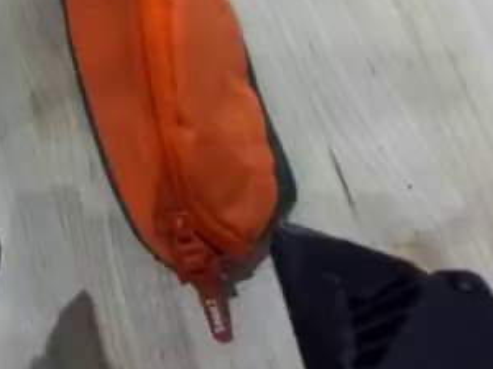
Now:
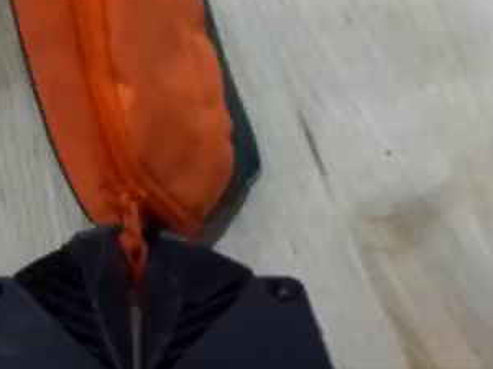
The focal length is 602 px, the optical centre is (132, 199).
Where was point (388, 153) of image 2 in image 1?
[409, 187]
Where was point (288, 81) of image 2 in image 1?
[319, 121]
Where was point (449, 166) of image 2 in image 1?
[463, 199]
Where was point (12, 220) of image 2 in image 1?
[69, 239]
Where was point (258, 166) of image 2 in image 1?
[295, 196]
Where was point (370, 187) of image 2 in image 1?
[393, 217]
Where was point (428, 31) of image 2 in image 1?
[443, 81]
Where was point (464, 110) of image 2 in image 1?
[476, 151]
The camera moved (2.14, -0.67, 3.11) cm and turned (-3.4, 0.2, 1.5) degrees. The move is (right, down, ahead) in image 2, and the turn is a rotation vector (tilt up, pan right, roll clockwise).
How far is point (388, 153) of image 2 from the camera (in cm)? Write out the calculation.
In image 1: (409, 187)
Lens distortion: small
Without the rotation = (409, 187) rotated by (3.4, -0.2, -1.5) degrees = (406, 144)
Disparity in x = 406 - 388 = 18 px
Pixels from centre = 406 - 132 = 274 px
Depth = (focal length * move right - pixels from centre * move ahead) / disparity = (602 * 2.14 - 274 * 3.11) / 18 = (1288.28 - 852.14) / 18 = 436.14 / 18 = 24.2 cm
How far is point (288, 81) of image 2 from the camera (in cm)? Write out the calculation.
In image 1: (319, 121)
Lens distortion: small
Without the rotation = (319, 121) rotated by (3.4, -0.2, -1.5) degrees = (316, 80)
Disparity in x = 316 - 288 = 28 px
Pixels from centre = 316 - 132 = 184 px
Depth = (focal length * move right - pixels from centre * move ahead) / disparity = (602 * 2.14 - 184 * 3.11) / 28 = (1288.28 - 572.24) / 28 = 716.04 / 28 = 25.6 cm
